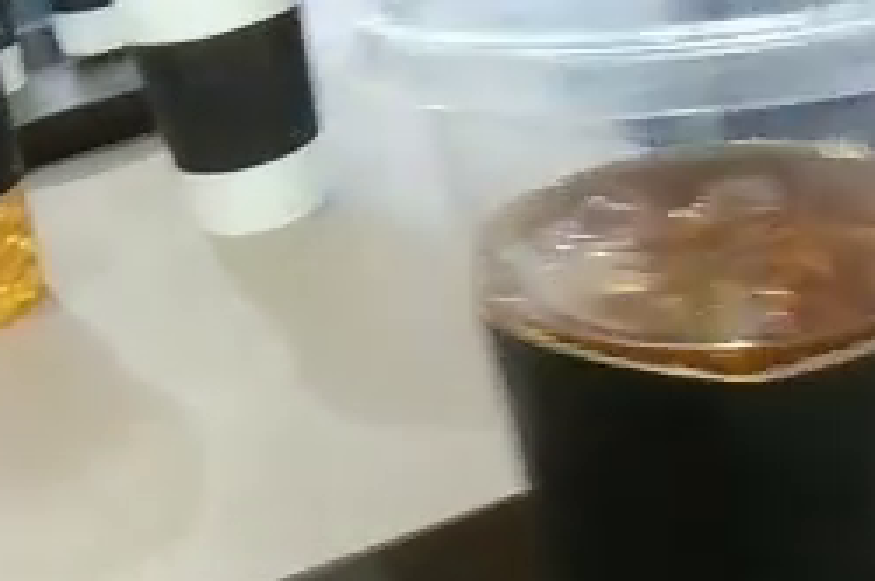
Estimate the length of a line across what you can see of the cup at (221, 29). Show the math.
Physical size: about 6.9 cm
Edges: (135, 58), (294, 5)
Size in the image = sqrt((294 - 135)^2 + (58 - 5)^2) = 168 px
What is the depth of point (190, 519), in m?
0.348
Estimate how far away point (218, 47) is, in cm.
49.2
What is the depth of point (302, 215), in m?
0.538
